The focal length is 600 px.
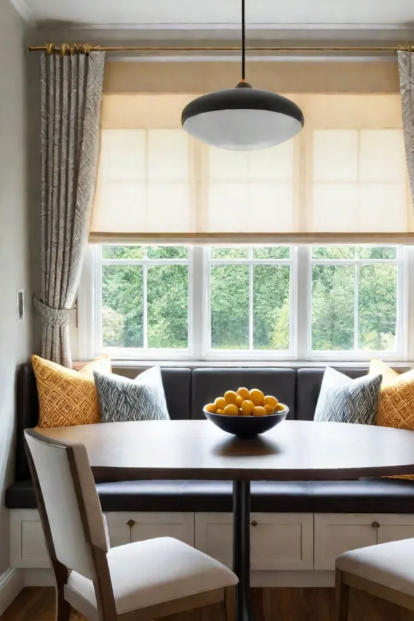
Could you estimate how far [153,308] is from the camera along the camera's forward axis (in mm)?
3687

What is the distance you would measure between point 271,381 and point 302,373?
187 millimetres

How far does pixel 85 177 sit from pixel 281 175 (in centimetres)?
113

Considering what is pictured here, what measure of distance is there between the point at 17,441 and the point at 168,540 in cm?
132

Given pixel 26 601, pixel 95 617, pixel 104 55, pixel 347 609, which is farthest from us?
pixel 104 55

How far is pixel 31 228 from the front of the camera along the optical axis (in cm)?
347

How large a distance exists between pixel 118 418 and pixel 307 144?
1.90 meters

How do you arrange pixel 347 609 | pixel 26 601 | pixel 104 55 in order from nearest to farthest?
pixel 347 609, pixel 26 601, pixel 104 55

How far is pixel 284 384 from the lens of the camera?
3.36m

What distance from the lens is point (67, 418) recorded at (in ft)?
10.1

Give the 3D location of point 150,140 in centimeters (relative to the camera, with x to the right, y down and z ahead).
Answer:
(-33, -100, 354)

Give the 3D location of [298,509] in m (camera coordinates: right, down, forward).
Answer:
(0.43, 0.93, 2.80)

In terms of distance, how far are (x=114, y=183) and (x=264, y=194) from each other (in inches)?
34.7

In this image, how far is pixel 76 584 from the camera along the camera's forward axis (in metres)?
1.88

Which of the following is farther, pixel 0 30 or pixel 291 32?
pixel 291 32

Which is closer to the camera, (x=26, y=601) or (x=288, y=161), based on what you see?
(x=26, y=601)

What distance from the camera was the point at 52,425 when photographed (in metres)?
3.09

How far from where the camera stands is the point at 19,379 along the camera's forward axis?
3.16m

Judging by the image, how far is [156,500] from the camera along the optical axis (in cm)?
280

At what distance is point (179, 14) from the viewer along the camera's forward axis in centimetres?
332

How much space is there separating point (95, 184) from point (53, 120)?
41 cm

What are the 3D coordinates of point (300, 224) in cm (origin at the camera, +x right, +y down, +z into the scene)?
(55, -50, 353)

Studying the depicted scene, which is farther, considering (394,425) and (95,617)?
(394,425)
